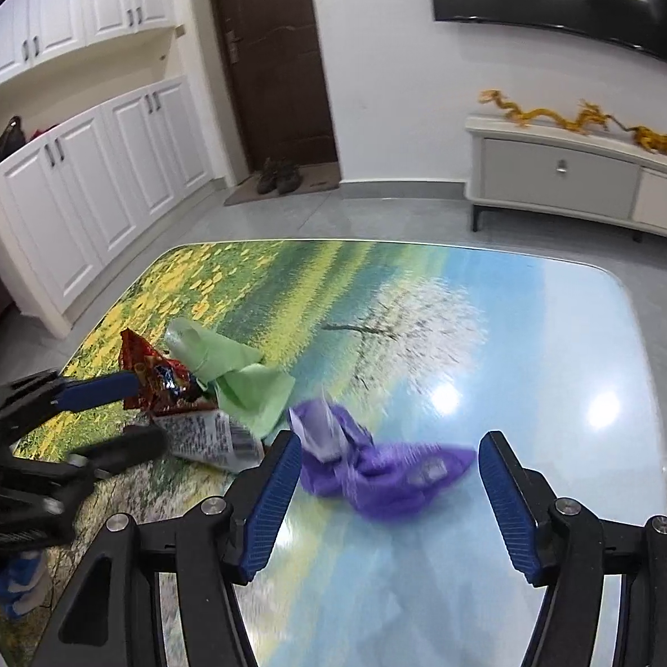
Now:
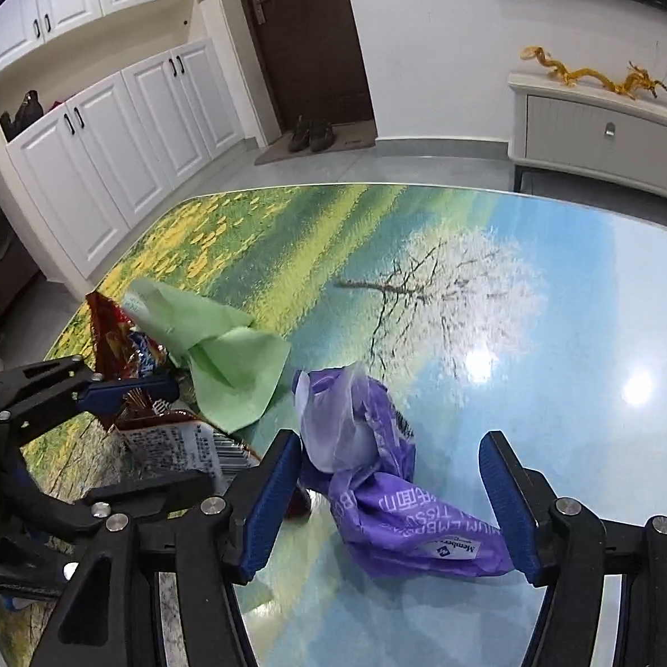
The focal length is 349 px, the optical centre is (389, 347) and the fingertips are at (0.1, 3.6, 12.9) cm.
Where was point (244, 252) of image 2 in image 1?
[242, 299]
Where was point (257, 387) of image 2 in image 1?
[266, 411]
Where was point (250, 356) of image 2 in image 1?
[263, 386]
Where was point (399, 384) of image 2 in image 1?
[378, 398]
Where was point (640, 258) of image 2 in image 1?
[567, 294]
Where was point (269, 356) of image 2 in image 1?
[277, 387]
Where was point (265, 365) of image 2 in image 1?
[273, 394]
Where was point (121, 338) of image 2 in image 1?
[148, 369]
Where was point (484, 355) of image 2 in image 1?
[440, 376]
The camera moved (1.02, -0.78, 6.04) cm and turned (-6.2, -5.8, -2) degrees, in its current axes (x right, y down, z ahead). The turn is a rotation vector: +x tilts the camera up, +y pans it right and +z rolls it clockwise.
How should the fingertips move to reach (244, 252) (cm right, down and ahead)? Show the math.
Match in image 1: (242, 299)
Lens distortion: large, but it has little effect on this depth
With the camera's turn undone = (242, 299) rotated by (6.2, 5.8, 2) degrees = (282, 258)
Shift in x = 282 - 244 = 38 px
Pixels from centre = 282 - 389 = -107 px
Depth = (focal length × move right - pixels from centre × move ahead) / shift = (349 × 1.02 - (-107) × 6.04) / 38 = (355.98 - (-646.28)) / 38 = 1002.26 / 38 = 26.4 cm
Right of the camera ≈ -12.1 cm
Down from the camera ≈ -7.9 cm
Offset = (right, down, depth) - fingertips = (-12.1, -7.9, 26.4) - (0.1, 3.6, 12.9) = (-12.2, -11.5, 13.5) cm
Would closing now pinch that exact spot? no
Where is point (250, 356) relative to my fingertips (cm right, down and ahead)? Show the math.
Match in image 1: (263, 386)
Lens distortion: small
With the camera's turn undone = (263, 386) rotated by (6.2, 5.8, 2) degrees = (302, 344)
Shift in x = 302 - 250 = 52 px
Pixels from centre = 302 - 389 = -87 px
Depth = (focal length × move right - pixels from centre × move ahead) / shift = (349 × 1.02 - (-87) × 6.04) / 52 = (355.98 - (-525.48)) / 52 = 881.46 / 52 = 17.0 cm
Right of the camera ≈ -7.1 cm
Down from the camera ≈ 0.4 cm
Offset = (right, down, depth) - fingertips = (-7.1, 0.4, 17.0) - (0.1, 3.6, 12.9) = (-7.2, -3.2, 4.1) cm
Would closing now pinch that exact spot? no
